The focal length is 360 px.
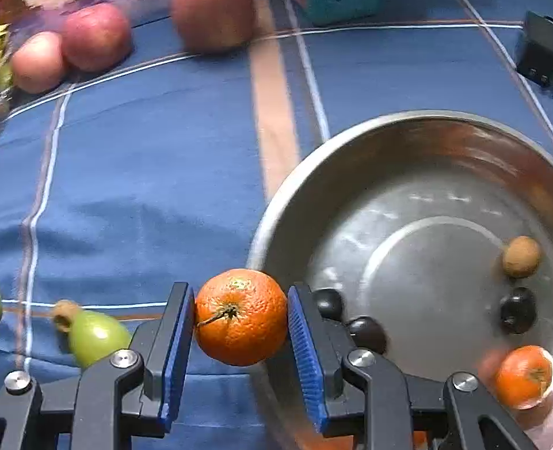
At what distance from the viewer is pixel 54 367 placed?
194 millimetres

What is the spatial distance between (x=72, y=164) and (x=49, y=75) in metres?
0.126

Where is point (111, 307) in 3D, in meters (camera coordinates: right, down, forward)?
(-0.106, 0.055, 0.208)

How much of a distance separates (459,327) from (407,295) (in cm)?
3.8

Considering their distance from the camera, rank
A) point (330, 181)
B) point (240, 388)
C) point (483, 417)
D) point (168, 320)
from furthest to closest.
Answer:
point (330, 181) → point (240, 388) → point (168, 320) → point (483, 417)

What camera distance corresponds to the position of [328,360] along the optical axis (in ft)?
0.260

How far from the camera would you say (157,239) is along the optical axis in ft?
0.721

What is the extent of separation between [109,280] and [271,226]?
119 mm

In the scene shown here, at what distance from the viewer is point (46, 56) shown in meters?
0.275

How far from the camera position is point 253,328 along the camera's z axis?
0.114 m

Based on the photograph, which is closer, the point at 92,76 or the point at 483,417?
the point at 483,417

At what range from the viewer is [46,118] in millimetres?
287

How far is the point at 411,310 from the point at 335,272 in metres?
0.050

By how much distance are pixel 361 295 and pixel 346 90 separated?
148mm

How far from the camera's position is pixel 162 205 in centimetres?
22.8

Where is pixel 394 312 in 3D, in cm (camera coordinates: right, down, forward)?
(6.8, 5.0, 19.0)

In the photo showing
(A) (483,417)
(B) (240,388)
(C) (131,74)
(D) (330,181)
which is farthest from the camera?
(C) (131,74)

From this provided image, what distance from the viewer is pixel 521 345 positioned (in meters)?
0.168

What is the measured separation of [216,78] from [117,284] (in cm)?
17.9

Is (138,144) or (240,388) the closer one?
(240,388)

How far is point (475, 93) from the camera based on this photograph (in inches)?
9.33

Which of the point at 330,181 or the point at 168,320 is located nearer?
the point at 168,320

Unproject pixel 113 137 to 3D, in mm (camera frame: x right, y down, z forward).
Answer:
(-133, -71, 261)
